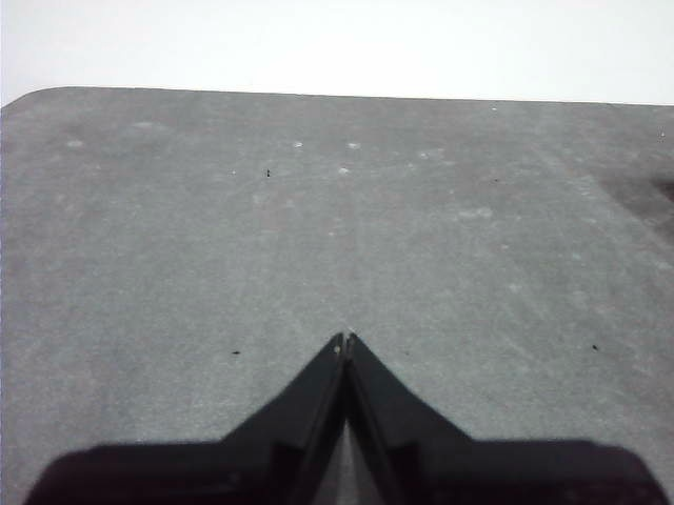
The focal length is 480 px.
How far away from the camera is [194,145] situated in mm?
527

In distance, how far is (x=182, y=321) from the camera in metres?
0.298

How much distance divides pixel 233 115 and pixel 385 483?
60.1cm

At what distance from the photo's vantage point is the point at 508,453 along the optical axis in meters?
0.056

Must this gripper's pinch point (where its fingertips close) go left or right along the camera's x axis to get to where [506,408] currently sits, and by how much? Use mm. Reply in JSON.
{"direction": "right", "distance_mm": 86}

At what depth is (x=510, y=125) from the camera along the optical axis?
63.6 centimetres

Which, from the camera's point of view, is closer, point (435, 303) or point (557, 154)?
point (435, 303)

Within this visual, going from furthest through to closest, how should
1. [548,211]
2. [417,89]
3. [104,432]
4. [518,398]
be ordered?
[417,89]
[548,211]
[518,398]
[104,432]

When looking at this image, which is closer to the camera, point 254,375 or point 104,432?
point 104,432

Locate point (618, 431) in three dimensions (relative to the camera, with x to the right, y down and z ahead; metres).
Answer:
(0.140, 0.092, 0.247)

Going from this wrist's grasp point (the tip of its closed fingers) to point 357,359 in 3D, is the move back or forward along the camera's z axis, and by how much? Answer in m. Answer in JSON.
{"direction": "back", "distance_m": 0.019}

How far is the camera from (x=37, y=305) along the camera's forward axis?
0.303 m

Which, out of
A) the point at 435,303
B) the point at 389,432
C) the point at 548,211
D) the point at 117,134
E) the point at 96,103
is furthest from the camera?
the point at 96,103

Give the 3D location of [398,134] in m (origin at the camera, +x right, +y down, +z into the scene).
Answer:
(0.066, -0.148, 0.592)

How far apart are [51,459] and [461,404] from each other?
200mm

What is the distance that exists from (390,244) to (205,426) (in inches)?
7.96

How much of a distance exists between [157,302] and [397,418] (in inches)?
10.25

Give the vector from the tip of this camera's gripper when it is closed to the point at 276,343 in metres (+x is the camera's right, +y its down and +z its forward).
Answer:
(-0.041, 0.027, 0.154)

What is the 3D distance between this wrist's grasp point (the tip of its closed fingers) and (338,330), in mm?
167

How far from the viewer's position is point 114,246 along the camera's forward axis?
36.1 cm

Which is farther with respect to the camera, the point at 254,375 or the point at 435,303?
the point at 435,303

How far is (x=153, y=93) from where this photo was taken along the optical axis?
0.676 metres

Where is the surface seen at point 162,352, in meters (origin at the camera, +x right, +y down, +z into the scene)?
(-0.105, 0.057, 0.275)

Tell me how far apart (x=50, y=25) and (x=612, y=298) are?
0.736m

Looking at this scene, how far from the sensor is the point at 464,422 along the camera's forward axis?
247 millimetres

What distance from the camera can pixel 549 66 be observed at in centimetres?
70.5

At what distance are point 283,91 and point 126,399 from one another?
0.554m
